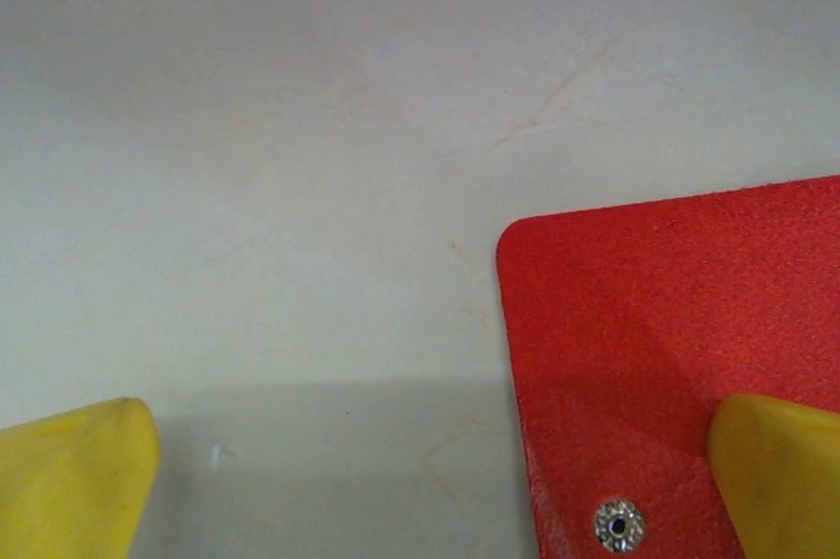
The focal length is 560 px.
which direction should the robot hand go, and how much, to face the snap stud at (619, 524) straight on Just 1.3 in to the right and 0.7 in down.
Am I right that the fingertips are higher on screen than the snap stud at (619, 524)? Yes.
